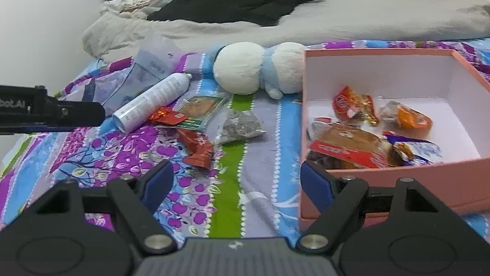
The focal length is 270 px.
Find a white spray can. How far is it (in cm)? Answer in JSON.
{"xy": [154, 101], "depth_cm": 59.2}
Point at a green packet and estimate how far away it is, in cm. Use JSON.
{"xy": [203, 109], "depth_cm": 57.5}
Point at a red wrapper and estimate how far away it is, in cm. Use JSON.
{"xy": [198, 146], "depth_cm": 48.6}
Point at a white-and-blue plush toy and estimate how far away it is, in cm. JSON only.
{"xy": [258, 71], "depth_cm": 56.7}
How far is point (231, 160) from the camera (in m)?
0.453
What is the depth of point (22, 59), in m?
1.040
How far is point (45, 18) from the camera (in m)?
1.197
